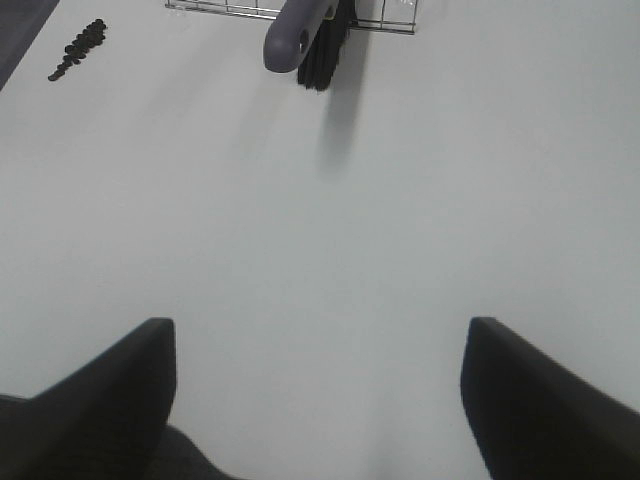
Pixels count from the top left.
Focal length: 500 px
The camera depth at the brush at (305, 31) is 371 millimetres.
Measured from the camera, the spot at pixel (313, 59) is 515 millimetres away.
The distance of the spot at pixel (1, 159) from the brush at (305, 31) is about 310 millimetres.
Measured from the camera, the spot at pixel (381, 354) is 365 millimetres away.
From where the picture was taken, the spot at pixel (373, 303) is about 388 millimetres away.
Between the spot at pixel (1, 159) and the spot at pixel (494, 379), the one closer to the camera is the spot at pixel (494, 379).
